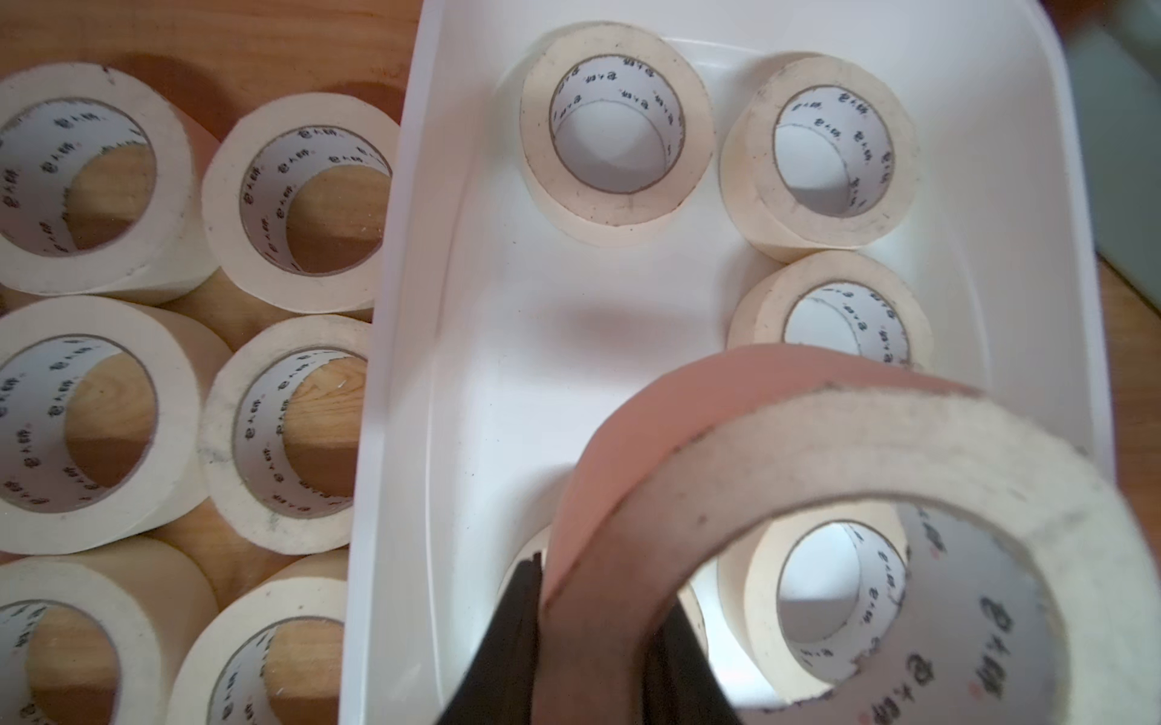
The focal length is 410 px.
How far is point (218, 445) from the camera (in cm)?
20.2
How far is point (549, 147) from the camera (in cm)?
23.1
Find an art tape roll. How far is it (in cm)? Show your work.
Pixel: (147, 265)
Opposite edges: (108, 68), (108, 294)
Size in the image = 294 − 68 = 226 px
Physical size ≈ 11.2 cm
Distance from the camera = focal length × physical size / size in the image = 410 × 11.2 / 226 = 20.3 cm
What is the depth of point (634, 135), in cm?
27.4
